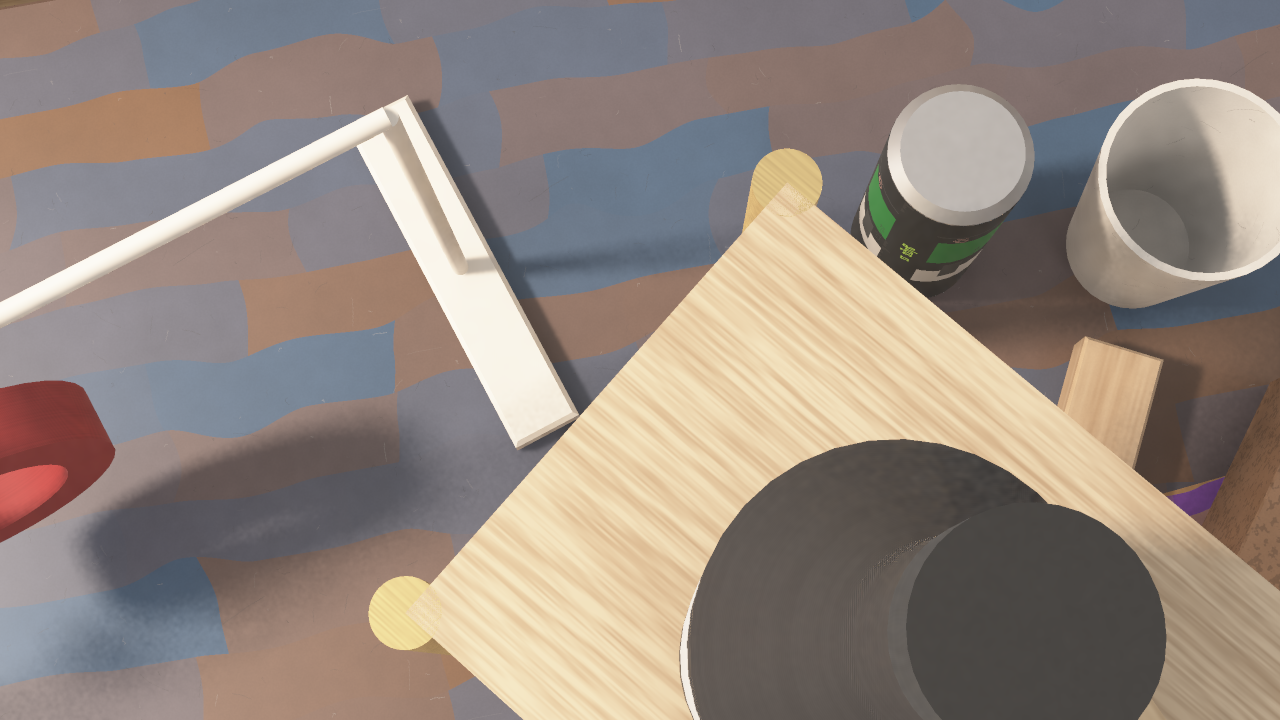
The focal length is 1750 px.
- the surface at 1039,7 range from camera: 30.7 inches
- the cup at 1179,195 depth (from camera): 29.4 inches
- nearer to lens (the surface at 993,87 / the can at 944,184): the can at 944,184
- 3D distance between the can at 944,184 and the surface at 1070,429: 5.7 inches
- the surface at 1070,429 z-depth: 20.1 inches
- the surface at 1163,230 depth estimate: 29.8 inches
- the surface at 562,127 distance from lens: 30.4 inches
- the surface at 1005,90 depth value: 30.4 inches
